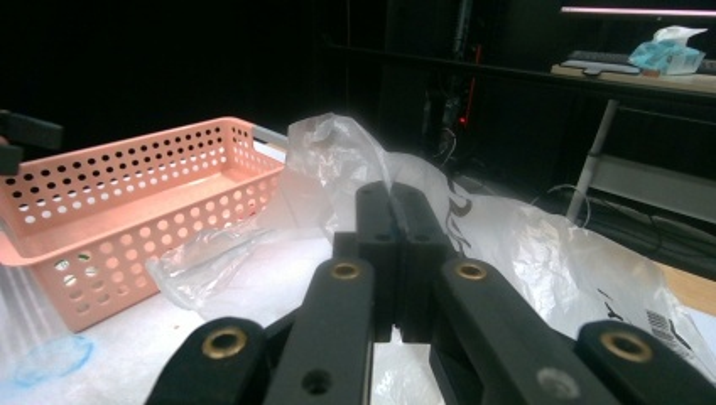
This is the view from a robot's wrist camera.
Input: How distant is pixel 439,22 from pixel 348,91, in centimetres? Tell me briefly.
Output: Just about 62 cm.
Input: how far away is pixel 708,169 from the camera in this shot
Measure in centimetres. Answer in a sentence.
Output: I'd say 124 cm.
Input: How far is pixel 708,169 away from pixel 56,319, in centimetres? Tell me briefly.
Output: Approximately 175 cm.
Input: distance from camera to pixel 56,319, in centimetres? Tell me briefly.
Output: Around 31 cm.
Input: Is pixel 134,368 in front of pixel 649,235, as seen from the camera?
Output: yes
Input: what is distance of pixel 439,22 to the camera
Measure in centimetres. Tell me briefly.
Output: Roughly 174 cm.
Input: Let me know the depth of pixel 348,91. Measure in centimetres. Answer in a sentence.
Output: Its depth is about 153 cm.
